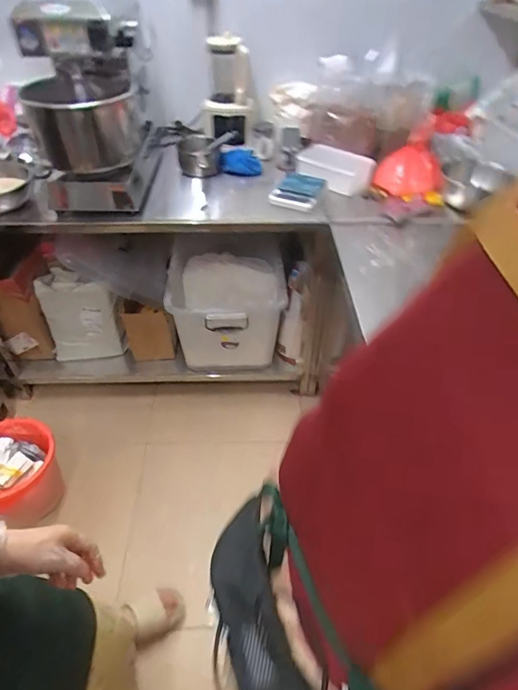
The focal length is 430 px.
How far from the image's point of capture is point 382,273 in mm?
1110

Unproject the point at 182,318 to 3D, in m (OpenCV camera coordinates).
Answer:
(-0.266, -0.091, 1.478)

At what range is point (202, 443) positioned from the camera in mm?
1608

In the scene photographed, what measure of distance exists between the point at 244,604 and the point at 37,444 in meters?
1.076

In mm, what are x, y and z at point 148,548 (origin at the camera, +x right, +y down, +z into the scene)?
(-383, 707, 1482)

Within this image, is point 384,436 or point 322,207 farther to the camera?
point 322,207

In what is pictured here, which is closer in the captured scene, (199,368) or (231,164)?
(231,164)

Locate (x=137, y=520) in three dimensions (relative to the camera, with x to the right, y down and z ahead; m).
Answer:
(-0.436, 0.633, 1.536)

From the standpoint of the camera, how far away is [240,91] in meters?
1.462

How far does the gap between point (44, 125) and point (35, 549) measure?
1.033m

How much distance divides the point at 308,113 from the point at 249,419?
1.128m

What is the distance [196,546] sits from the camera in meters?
1.448

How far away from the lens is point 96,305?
1562mm

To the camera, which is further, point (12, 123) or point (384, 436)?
point (12, 123)

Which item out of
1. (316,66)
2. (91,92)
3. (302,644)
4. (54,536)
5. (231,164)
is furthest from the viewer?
(316,66)

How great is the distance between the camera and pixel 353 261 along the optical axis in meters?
1.112

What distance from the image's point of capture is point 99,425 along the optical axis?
1703 mm

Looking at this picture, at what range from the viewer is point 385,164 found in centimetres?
134.4

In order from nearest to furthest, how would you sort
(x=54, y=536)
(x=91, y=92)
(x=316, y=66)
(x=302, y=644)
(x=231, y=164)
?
1. (x=302, y=644)
2. (x=54, y=536)
3. (x=91, y=92)
4. (x=231, y=164)
5. (x=316, y=66)

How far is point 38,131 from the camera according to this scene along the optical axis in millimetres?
1082

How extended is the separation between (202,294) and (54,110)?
35.87 inches

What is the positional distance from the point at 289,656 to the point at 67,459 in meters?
1.433

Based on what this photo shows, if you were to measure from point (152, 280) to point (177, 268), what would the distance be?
0.124m
